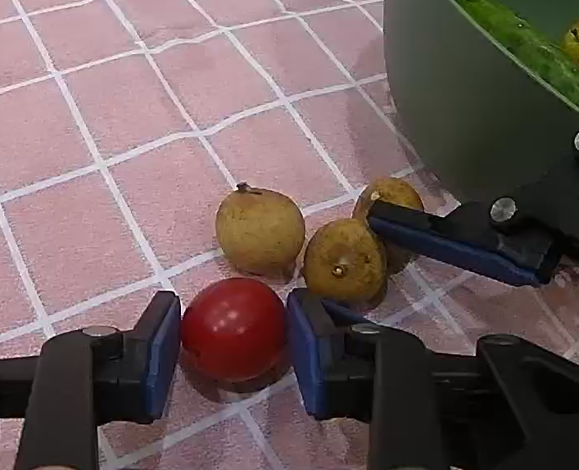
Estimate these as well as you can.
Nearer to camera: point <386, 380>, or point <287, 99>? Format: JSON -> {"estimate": "point <386, 380>"}
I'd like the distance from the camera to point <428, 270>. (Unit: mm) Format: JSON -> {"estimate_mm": 210}
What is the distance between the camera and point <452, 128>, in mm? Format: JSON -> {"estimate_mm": 190}
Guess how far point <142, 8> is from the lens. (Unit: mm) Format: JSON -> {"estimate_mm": 250}
